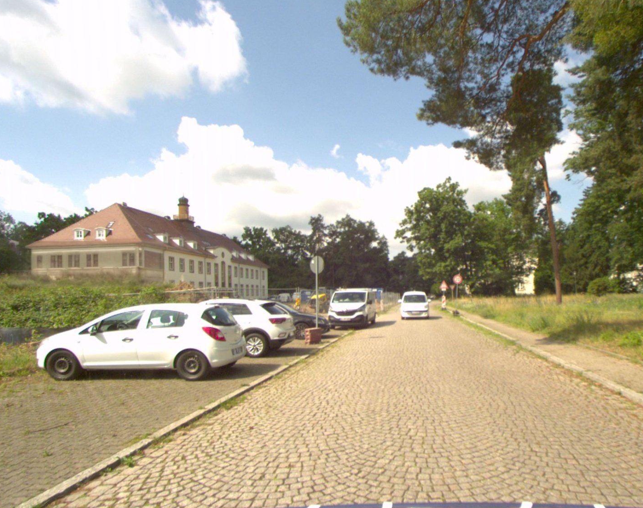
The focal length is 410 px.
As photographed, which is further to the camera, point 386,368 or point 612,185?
point 612,185

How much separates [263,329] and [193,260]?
68.2 metres

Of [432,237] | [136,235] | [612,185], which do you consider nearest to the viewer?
[612,185]

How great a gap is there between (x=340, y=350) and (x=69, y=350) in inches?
274

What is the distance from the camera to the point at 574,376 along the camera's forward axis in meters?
7.21

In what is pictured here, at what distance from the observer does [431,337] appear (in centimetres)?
1469

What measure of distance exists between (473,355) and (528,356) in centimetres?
146

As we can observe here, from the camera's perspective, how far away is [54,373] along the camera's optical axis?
8638 mm

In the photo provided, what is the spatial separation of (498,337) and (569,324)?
8.61 ft

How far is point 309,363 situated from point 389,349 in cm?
281

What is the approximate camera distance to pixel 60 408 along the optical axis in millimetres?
7114

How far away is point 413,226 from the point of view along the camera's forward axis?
5909cm

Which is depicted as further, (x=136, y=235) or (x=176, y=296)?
(x=136, y=235)

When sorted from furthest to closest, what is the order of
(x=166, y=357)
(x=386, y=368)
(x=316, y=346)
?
(x=316, y=346), (x=386, y=368), (x=166, y=357)

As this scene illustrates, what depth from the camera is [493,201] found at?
234ft

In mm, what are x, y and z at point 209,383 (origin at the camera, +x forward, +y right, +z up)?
(8616, -2174, -2647)

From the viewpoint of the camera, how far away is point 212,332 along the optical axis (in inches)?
334

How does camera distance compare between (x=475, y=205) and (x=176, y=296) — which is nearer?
(x=176, y=296)

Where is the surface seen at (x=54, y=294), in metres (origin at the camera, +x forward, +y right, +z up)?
(20.62, -11.57, -1.94)

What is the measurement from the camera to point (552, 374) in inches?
299

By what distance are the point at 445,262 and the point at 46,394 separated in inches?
2079

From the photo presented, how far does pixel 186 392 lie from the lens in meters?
7.93

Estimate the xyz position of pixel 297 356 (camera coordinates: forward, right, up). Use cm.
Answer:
(1196, -57, -299)
